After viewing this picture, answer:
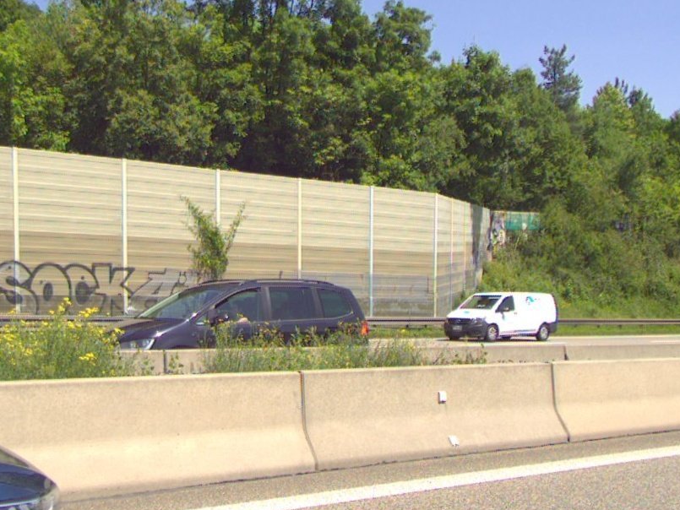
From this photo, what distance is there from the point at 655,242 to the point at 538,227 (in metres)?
8.22

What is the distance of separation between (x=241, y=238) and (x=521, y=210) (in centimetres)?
3351

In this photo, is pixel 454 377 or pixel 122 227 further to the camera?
pixel 122 227

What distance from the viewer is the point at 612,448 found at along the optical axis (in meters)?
8.92

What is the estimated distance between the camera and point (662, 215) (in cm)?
6946

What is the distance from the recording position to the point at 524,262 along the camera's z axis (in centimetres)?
5710

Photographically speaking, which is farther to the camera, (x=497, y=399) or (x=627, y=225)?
(x=627, y=225)

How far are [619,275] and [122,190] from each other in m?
40.0

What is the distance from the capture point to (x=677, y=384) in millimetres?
11516

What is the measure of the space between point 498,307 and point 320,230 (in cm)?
744

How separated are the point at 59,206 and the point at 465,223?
27.8m

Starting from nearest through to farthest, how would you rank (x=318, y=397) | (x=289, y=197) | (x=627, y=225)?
1. (x=318, y=397)
2. (x=289, y=197)
3. (x=627, y=225)

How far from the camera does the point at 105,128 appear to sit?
31901 millimetres

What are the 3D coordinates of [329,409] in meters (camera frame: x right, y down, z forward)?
(-0.11, 1.34, 7.58)

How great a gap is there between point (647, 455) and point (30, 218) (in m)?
21.6

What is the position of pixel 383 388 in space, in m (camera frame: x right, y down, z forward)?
(0.38, 1.22, 8.09)

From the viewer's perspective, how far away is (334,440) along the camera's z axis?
7.50m

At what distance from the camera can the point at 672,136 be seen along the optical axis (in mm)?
88218

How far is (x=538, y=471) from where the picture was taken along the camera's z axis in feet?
25.0

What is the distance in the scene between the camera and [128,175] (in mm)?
28227

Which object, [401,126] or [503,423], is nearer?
[503,423]

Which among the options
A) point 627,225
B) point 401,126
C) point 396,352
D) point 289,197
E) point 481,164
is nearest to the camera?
point 396,352

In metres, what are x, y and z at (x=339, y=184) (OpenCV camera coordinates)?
(-0.13, -2.78, 35.26)
